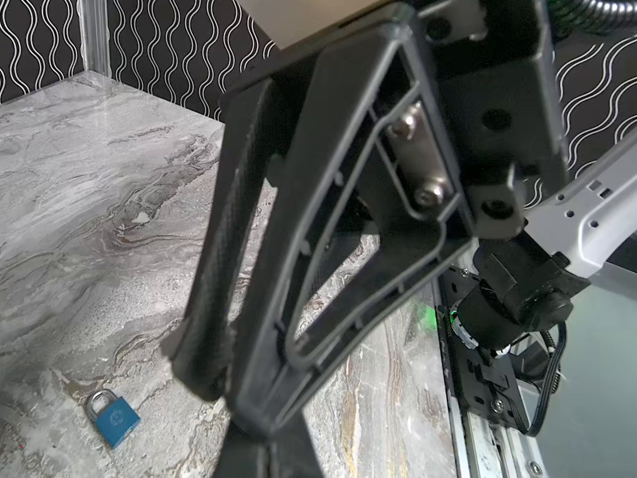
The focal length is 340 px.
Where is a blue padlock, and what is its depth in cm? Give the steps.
Pixel: (117, 419)
Endpoints: (92, 394), (127, 433)
Span in the image = sqrt((127 - 92)**2 + (433 - 394)**2) = 52 px
True span ~ 4.4 cm
Depth = focal length * true span / span in the image = 340 * 4.4 / 52 = 28.8 cm
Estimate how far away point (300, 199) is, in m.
0.071
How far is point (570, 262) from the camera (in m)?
0.304
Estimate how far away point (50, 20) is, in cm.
61.1
